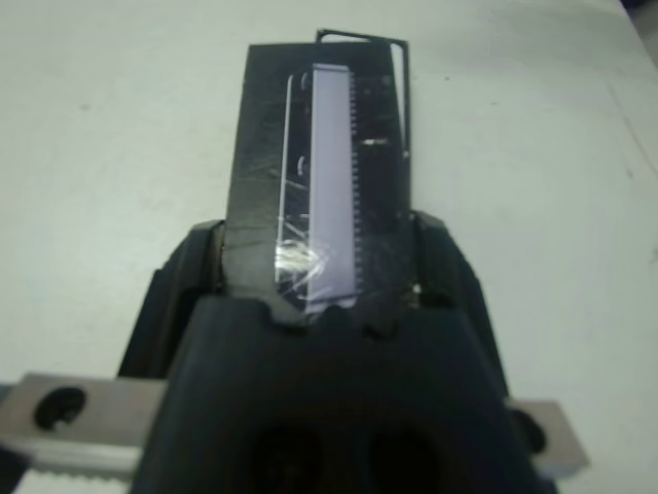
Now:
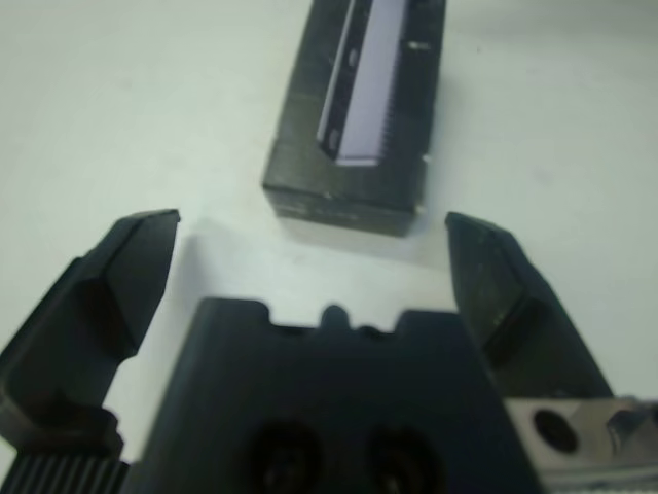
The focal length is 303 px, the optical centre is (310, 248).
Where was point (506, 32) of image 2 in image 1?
[462, 57]
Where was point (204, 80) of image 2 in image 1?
[168, 98]
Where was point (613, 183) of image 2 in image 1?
[553, 216]
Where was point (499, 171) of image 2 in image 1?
[464, 206]
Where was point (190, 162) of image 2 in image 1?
[170, 199]
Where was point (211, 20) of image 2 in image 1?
[163, 20]
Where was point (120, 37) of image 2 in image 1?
[57, 38]
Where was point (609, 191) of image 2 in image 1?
[550, 224]
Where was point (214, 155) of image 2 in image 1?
[195, 191]
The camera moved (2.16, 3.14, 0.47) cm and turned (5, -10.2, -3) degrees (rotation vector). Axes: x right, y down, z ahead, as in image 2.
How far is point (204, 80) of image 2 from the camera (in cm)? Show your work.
Match in image 1: (168, 98)
Lens distortion: small
Without the rotation = (168, 98) rotated by (-5, 10.2, 3) degrees = (240, 132)
Shift in y = 132 - 80 = 52 px
Pixels from centre = 132 - 248 = -116 px
Depth = (focal length * move down - pixels from centre * move ahead) / shift = (303 * 3.14 - (-116) * 0.47) / 52 = (951.42 - (-54.52)) / 52 = 1005.94 / 52 = 19.3 cm
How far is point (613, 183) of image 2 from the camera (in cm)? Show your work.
Match in image 1: (553, 216)
Lens distortion: small
Without the rotation = (553, 216) rotated by (-5, 10.2, 3) degrees = (657, 256)
Shift in y = 256 - 183 = 73 px
Pixels from centre = 256 - 248 = 8 px
Depth = (focal length * move down - pixels from centre * move ahead) / shift = (303 * 3.14 - 8 * 0.47) / 73 = (951.42 - 3.76) / 73 = 947.66 / 73 = 13.0 cm
